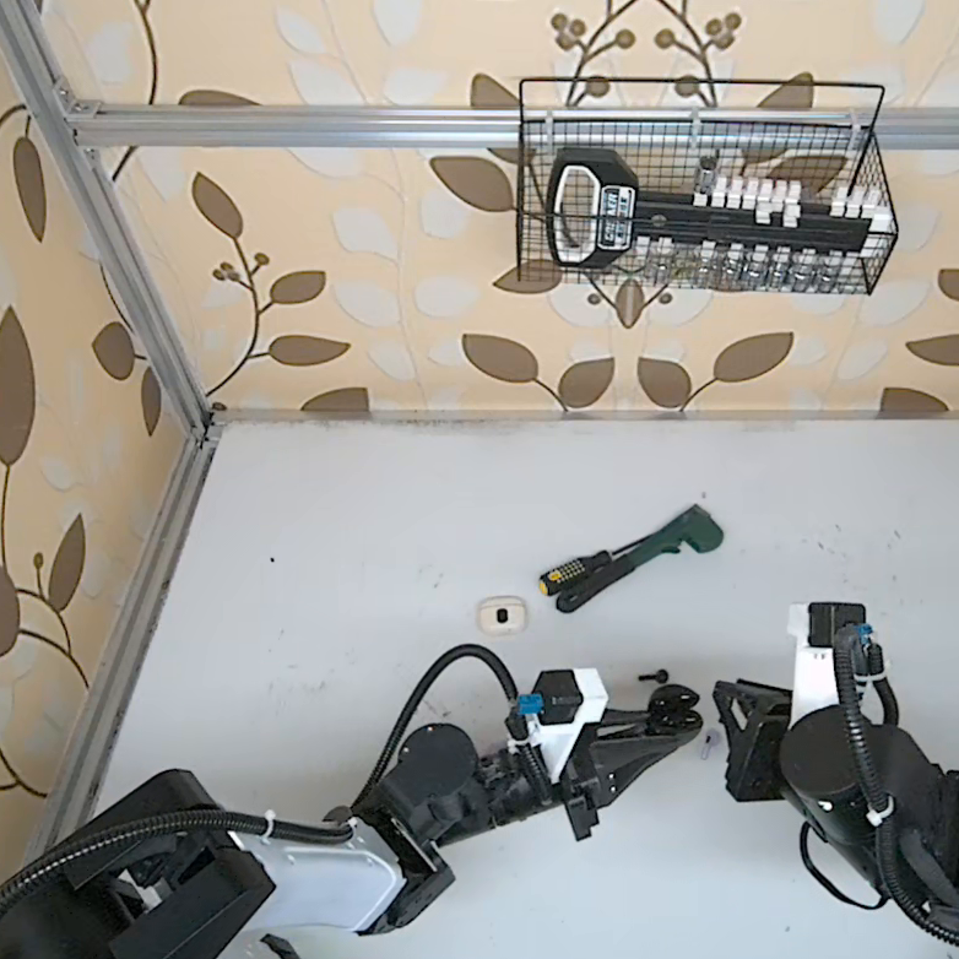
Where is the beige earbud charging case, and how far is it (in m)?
(496, 616), 1.003 m
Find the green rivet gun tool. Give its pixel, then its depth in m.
(574, 581), 1.038 m
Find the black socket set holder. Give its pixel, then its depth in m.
(599, 212), 0.848 m
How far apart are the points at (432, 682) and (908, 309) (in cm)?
76.6
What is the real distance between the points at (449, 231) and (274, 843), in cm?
72.3
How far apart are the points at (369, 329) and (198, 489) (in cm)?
30.5
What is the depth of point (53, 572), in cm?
95.0
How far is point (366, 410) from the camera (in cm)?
125.7
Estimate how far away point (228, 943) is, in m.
0.466
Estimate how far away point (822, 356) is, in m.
1.185
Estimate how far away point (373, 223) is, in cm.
103.7
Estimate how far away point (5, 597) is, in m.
0.882
